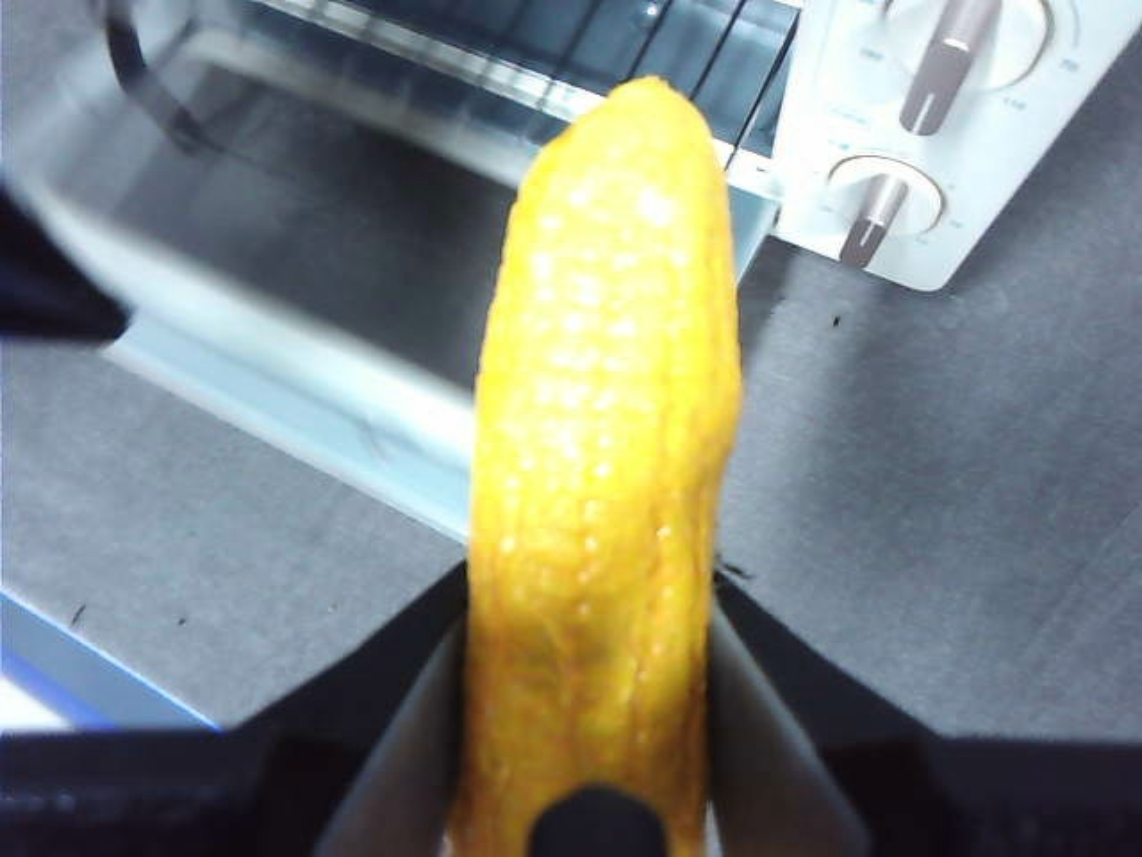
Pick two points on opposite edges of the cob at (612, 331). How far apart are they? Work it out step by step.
Actual size ≈ 8.8 cm
Edge pixels: (584, 787), (628, 83)
Apparent size = √((628 - 584)² + (787 - 83)²) = 705 px
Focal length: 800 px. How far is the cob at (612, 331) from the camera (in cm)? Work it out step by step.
Distance from the camera = focal length · actual size / apparent size = 800 · 8.8 / 705 = 10.0 cm
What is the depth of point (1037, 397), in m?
0.316
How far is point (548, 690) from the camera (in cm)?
9.2
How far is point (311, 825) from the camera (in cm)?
6.5
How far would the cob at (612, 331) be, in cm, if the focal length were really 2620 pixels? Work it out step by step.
Distance from the camera = focal length · actual size / apparent size = 2620 · 8.8 / 705 = 32.7 cm
